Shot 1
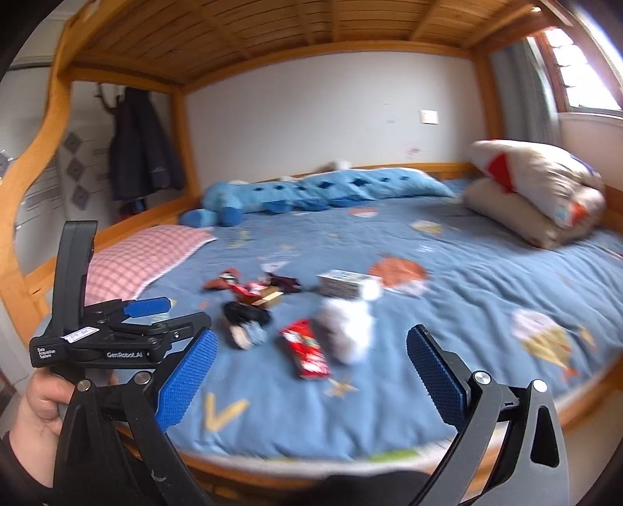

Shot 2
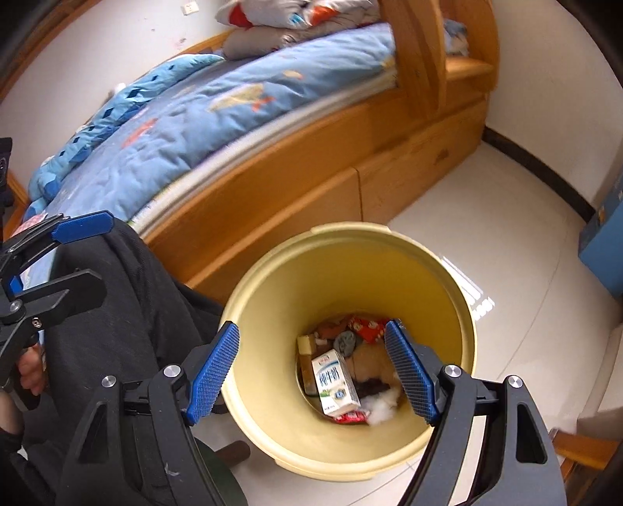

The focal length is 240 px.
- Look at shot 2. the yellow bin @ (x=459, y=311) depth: 8.5 in
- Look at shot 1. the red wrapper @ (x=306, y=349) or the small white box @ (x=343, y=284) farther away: the small white box
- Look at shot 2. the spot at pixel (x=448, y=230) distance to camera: 22.2 in
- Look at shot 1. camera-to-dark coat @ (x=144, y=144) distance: 37.4 in
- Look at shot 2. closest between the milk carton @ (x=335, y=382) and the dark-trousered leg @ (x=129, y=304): the dark-trousered leg
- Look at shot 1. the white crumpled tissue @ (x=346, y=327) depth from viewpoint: 12.1 in
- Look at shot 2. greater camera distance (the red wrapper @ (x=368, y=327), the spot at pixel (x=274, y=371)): the red wrapper @ (x=368, y=327)
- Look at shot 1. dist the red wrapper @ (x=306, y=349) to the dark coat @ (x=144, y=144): 52.6 in
